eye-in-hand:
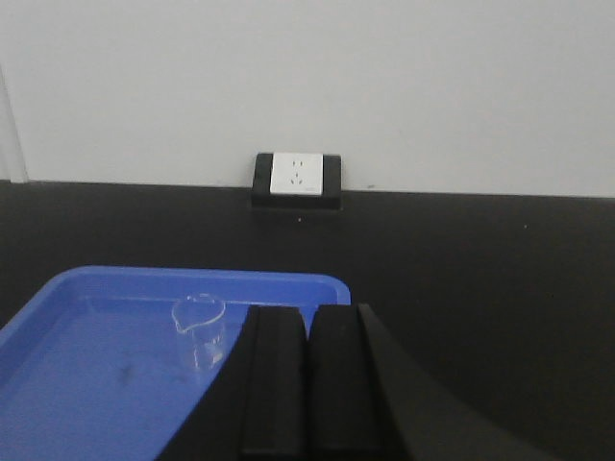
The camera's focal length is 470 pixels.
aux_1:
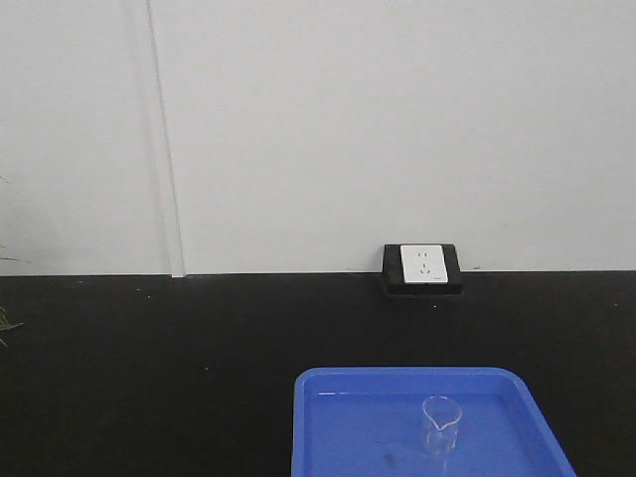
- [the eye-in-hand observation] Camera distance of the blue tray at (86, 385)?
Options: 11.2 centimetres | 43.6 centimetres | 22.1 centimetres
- 43.6 centimetres
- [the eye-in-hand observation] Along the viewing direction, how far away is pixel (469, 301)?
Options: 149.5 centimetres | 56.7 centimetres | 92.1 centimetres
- 56.7 centimetres
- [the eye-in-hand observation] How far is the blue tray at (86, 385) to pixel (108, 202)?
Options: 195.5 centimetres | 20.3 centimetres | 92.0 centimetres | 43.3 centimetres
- 43.3 centimetres
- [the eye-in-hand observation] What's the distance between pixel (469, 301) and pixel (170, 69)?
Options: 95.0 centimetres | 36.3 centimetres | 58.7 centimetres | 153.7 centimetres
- 58.7 centimetres
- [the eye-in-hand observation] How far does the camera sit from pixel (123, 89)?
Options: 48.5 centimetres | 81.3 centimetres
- 81.3 centimetres
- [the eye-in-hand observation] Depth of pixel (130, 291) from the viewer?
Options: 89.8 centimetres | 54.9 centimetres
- 54.9 centimetres
